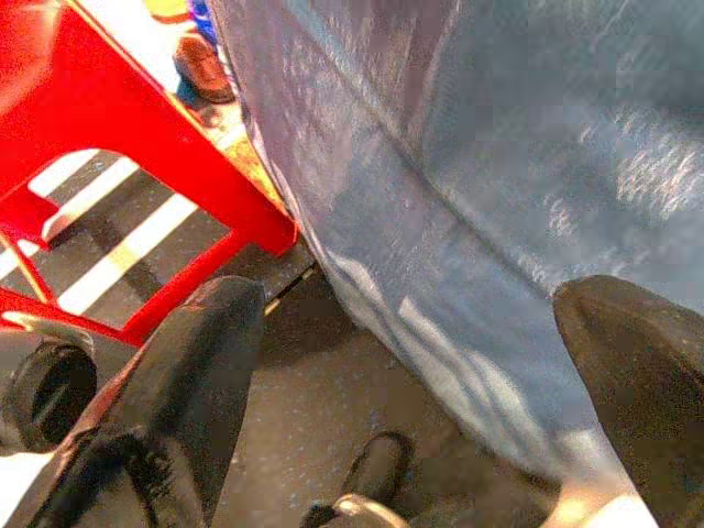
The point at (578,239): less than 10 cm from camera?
no
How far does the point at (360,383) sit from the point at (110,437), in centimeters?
Looks like 62.1 cm.
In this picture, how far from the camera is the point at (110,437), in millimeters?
The depth is 56 mm.
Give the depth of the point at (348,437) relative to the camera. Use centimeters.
Its depth is about 64.4 cm.
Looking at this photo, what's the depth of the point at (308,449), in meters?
It's about 0.648 m away.
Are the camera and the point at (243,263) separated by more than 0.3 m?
yes
